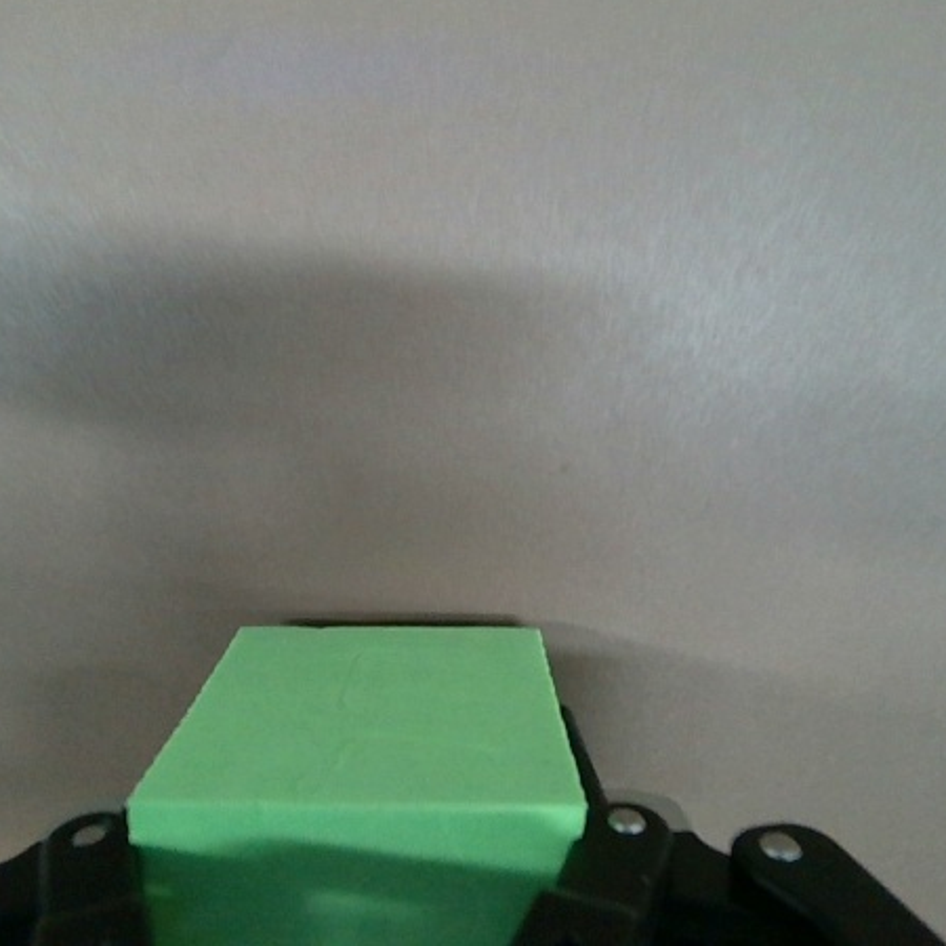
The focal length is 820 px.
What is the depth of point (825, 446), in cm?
16.0
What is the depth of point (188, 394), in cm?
16.5
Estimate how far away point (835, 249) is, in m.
0.153
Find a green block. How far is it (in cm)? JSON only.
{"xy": [358, 787], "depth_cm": 10.8}
